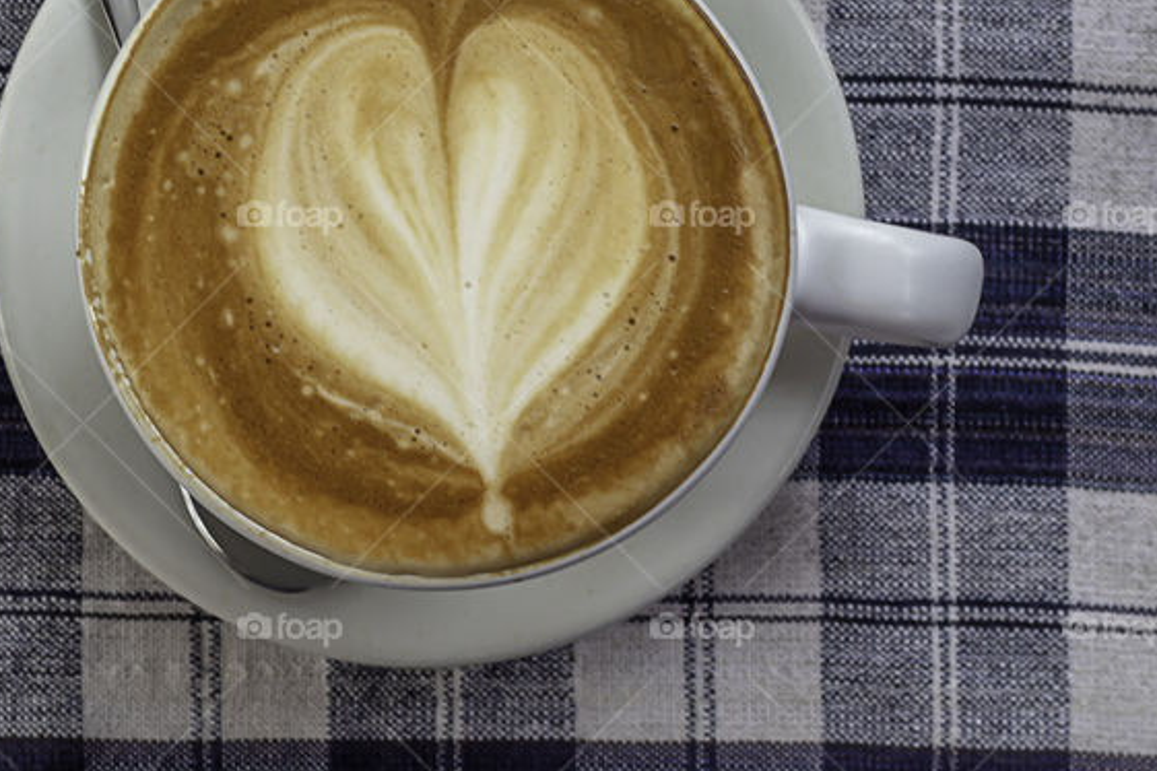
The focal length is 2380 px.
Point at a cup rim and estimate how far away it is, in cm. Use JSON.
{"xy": [196, 479], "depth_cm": 35.7}
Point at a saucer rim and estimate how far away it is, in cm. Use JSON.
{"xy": [87, 97], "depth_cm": 39.0}
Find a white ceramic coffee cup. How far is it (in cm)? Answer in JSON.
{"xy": [817, 277], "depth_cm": 35.7}
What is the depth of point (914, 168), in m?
0.430
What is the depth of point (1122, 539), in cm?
43.0
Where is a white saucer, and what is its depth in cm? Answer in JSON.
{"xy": [60, 149], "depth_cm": 38.9}
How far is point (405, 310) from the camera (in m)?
0.359
